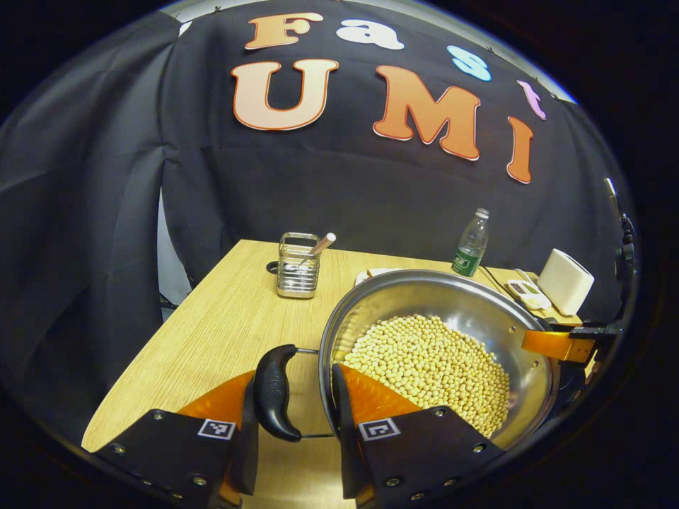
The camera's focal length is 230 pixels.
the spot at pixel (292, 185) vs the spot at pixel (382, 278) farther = The spot at pixel (292, 185).
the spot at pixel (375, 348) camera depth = 0.219 m.
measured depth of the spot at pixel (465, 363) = 0.212 m.
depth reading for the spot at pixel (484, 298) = 0.258 m.
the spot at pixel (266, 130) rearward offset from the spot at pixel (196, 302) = 0.222 m.
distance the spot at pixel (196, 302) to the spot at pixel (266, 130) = 0.553 m.
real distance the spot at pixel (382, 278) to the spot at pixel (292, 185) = 0.503 m.
